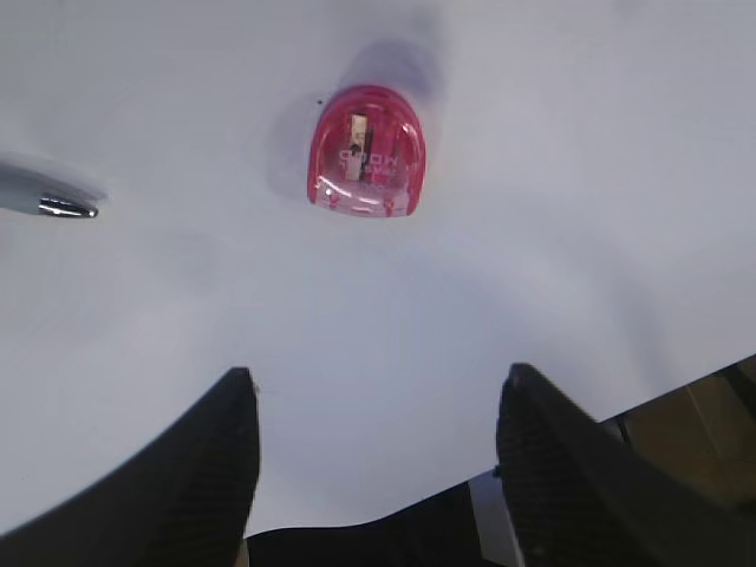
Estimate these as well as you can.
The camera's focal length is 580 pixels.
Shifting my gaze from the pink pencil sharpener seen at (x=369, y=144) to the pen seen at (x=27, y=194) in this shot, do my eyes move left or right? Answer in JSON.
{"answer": "left"}
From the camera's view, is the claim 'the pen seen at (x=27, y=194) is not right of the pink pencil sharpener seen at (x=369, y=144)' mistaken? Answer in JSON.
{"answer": "no"}
